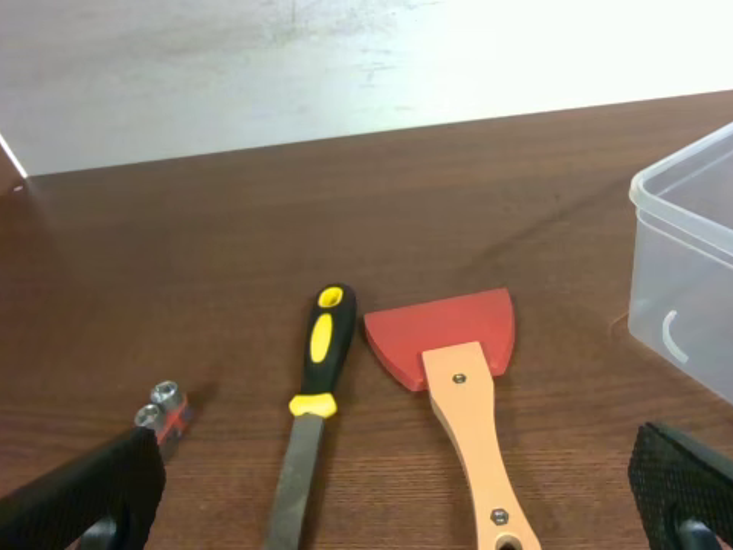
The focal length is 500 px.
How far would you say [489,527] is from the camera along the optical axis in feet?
0.667

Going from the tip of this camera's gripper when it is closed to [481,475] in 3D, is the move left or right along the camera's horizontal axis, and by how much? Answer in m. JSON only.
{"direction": "right", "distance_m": 0.047}

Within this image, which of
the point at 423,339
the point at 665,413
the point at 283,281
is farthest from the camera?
the point at 283,281

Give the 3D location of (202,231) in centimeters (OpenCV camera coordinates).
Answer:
(-15.6, -4.2, 48.7)

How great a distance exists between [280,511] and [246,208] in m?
0.332

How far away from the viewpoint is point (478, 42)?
526 mm

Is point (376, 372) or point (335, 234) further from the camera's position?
point (335, 234)

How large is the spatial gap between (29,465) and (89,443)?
3.3cm

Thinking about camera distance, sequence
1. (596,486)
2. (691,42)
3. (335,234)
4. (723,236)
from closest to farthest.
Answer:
(723,236), (596,486), (335,234), (691,42)

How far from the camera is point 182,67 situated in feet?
1.917

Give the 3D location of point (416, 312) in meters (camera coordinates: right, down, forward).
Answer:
(0.033, 0.024, 0.323)

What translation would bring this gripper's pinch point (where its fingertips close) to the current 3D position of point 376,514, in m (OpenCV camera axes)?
(-0.001, 0.079, 0.139)

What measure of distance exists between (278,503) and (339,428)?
0.050m

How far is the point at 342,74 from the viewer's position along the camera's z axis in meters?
0.565

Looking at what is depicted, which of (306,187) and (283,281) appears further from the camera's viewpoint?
(306,187)

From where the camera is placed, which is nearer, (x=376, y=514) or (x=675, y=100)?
(x=376, y=514)

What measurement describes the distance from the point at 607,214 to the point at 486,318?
15.7 centimetres

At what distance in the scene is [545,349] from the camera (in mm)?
289

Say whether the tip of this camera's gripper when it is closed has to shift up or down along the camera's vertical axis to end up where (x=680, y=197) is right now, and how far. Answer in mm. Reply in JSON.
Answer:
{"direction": "up", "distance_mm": 75}

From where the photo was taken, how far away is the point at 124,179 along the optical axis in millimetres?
628

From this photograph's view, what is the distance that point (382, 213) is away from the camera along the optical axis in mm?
449

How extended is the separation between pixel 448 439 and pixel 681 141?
0.386m

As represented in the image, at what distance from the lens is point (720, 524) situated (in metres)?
0.067

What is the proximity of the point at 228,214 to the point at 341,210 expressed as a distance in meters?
0.118

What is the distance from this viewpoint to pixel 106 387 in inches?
13.39

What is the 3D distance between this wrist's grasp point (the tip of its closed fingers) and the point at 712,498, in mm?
52

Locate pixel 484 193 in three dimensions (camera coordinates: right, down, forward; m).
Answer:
(0.107, -0.074, 0.443)
